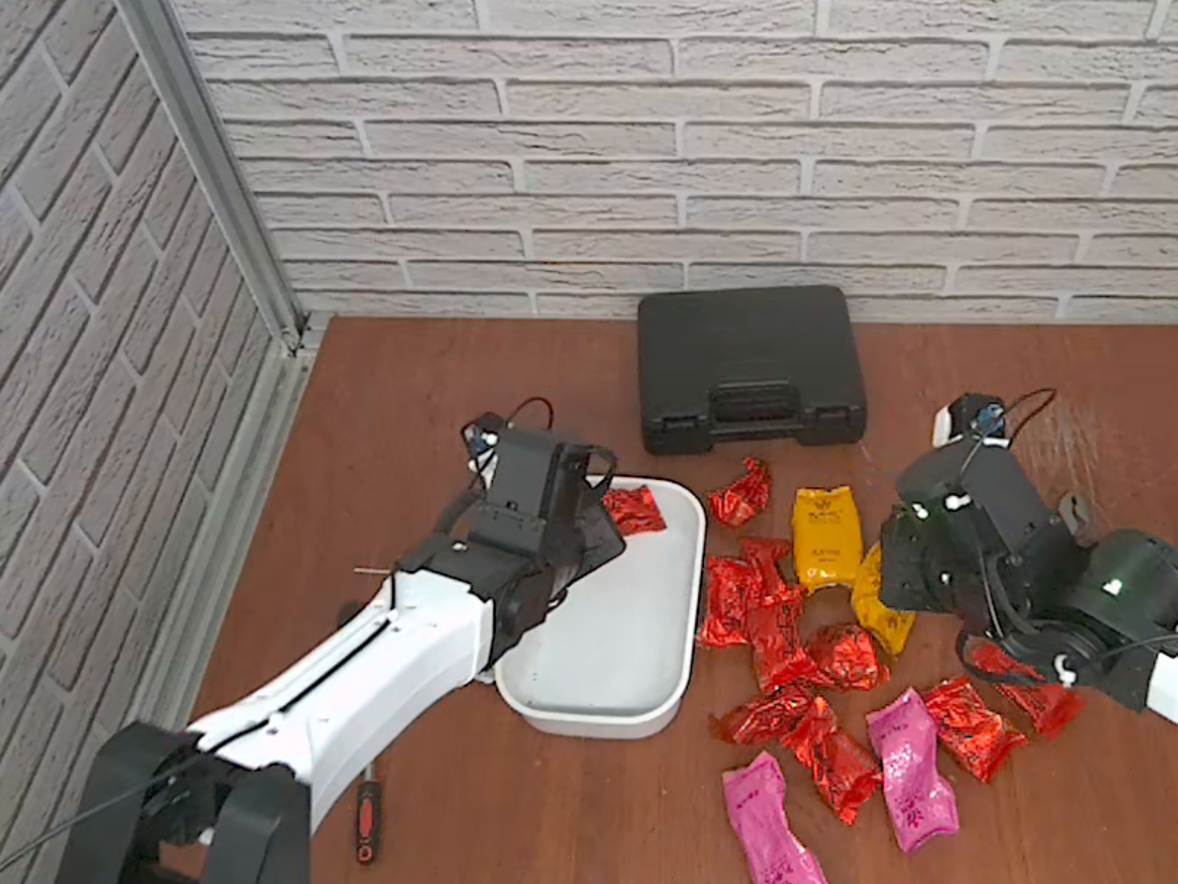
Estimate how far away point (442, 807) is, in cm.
88.8
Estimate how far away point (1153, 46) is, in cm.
100.7
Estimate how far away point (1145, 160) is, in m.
1.10
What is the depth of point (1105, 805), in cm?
88.8
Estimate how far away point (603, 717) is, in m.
0.86
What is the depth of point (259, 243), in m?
1.16
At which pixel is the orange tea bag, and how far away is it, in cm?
(820, 518), 102.6 cm
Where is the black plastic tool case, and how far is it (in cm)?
(716, 363), 117.7 cm
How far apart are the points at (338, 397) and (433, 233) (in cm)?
21.0
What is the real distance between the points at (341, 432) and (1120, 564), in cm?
85.6
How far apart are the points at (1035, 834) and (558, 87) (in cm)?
80.9
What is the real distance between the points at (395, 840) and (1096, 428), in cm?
79.7
